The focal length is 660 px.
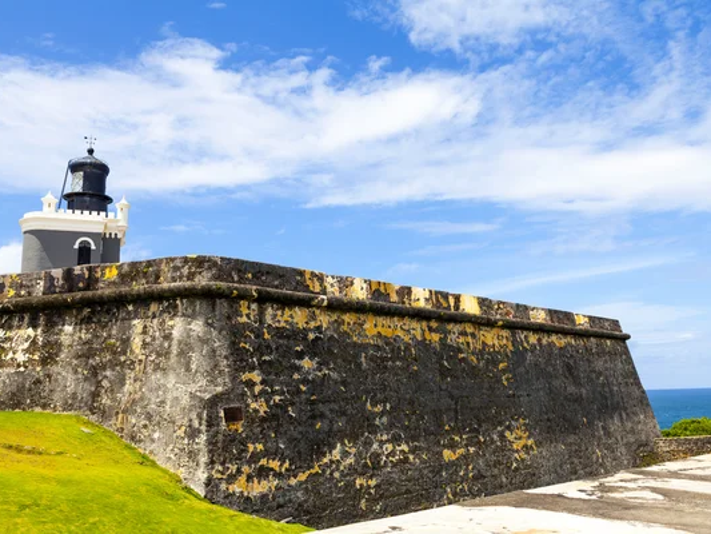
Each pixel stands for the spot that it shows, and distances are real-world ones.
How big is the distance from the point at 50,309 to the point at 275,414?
294 cm

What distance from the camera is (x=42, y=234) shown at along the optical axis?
37127 mm

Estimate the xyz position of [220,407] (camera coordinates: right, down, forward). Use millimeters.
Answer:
(-1316, 1377, 6462)

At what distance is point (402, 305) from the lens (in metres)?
9.03

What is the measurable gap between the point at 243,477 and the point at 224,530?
1109 mm

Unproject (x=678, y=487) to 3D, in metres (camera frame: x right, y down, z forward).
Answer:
(4.26, 2.91, 8.68)

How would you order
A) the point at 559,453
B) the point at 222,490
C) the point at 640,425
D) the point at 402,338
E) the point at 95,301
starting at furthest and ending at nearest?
the point at 640,425 > the point at 559,453 > the point at 402,338 > the point at 95,301 > the point at 222,490

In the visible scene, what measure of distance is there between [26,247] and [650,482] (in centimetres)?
3656

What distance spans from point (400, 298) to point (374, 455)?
227cm

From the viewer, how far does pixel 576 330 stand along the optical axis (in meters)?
13.1

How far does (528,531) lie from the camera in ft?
18.7

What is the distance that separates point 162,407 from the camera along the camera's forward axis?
656 cm

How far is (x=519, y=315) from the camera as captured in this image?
11480 mm

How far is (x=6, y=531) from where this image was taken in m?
4.07

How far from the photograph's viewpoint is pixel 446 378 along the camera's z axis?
9.32 m

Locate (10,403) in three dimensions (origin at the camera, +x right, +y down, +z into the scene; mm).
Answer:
(-3865, 1531, 7414)

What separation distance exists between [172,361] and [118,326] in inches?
35.6

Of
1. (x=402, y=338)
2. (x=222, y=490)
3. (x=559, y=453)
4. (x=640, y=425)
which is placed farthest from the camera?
(x=640, y=425)

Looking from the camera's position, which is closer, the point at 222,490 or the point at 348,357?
the point at 222,490

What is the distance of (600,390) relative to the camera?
520 inches

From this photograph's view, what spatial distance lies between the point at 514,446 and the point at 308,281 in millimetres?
4595

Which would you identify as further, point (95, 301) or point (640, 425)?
point (640, 425)

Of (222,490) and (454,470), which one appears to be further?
(454,470)
